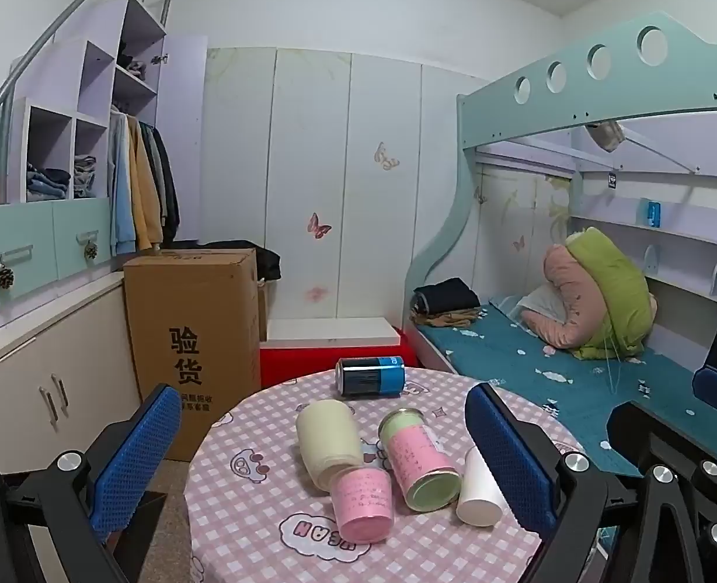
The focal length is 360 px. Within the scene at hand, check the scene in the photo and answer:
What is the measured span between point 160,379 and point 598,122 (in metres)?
1.745

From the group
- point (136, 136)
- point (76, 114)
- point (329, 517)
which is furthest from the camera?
point (136, 136)

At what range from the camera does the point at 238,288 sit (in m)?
1.108

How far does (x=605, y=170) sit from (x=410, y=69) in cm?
132.6

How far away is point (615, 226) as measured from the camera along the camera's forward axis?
166.2cm

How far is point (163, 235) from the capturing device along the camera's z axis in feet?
4.845

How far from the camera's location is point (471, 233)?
198.4 centimetres

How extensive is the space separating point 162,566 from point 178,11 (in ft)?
8.339

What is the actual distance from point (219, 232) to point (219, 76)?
33.32 inches

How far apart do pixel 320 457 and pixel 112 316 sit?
0.983 meters

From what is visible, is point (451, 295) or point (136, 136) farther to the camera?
point (451, 295)

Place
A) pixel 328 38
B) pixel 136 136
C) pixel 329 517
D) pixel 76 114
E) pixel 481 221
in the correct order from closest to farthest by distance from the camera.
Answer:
pixel 329 517 < pixel 76 114 < pixel 136 136 < pixel 328 38 < pixel 481 221

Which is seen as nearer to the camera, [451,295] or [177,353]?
[177,353]

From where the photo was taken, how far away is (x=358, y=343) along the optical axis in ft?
5.453

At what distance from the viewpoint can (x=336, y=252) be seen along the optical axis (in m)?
1.883

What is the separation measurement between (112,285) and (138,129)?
66.2 cm

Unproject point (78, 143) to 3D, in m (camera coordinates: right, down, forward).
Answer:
(-1.041, -0.560, 0.959)

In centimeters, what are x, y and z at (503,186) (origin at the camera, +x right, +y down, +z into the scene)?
(86.8, -61.1, 194.6)

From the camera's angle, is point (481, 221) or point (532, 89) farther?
point (481, 221)

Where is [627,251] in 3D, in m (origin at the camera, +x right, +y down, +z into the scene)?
(1.515, -0.209, 1.581)

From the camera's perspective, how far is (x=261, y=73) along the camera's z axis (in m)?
1.567

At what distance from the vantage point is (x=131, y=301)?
1.046 m

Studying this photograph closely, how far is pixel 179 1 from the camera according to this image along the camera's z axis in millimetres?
1333
